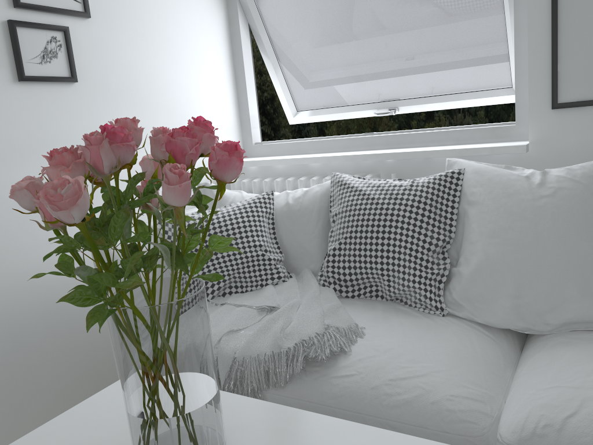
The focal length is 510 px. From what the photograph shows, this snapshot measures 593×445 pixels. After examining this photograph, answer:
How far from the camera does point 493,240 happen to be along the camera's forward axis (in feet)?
5.04

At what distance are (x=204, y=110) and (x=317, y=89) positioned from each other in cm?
68

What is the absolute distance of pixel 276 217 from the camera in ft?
6.55

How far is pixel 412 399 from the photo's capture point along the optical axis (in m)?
1.23

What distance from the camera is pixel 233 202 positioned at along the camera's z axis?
6.60 ft

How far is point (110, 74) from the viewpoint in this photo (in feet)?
6.63

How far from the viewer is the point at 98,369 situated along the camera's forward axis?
1991 millimetres

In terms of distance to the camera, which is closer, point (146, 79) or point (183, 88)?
point (146, 79)

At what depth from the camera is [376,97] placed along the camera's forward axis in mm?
2709

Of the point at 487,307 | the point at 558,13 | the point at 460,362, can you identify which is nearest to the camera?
the point at 460,362

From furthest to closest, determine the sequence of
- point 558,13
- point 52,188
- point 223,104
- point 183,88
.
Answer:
point 223,104 → point 183,88 → point 558,13 → point 52,188

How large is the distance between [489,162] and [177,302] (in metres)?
1.56

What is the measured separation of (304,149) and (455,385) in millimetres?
1575

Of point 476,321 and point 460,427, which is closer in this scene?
point 460,427

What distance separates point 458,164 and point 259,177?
3.59 feet

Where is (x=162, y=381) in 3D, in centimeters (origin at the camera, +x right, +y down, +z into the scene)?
(-21, 25, 82)

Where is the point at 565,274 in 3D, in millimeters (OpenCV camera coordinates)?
(738, 142, 1408)

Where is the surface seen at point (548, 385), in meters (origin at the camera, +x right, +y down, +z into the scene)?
(0.58, 0.38, 1.19)

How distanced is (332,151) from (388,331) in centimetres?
121

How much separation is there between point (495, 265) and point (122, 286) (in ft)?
3.83

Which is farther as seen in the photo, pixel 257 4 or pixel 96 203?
pixel 257 4

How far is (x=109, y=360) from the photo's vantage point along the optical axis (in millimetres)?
2033

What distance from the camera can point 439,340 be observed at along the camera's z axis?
1419 mm
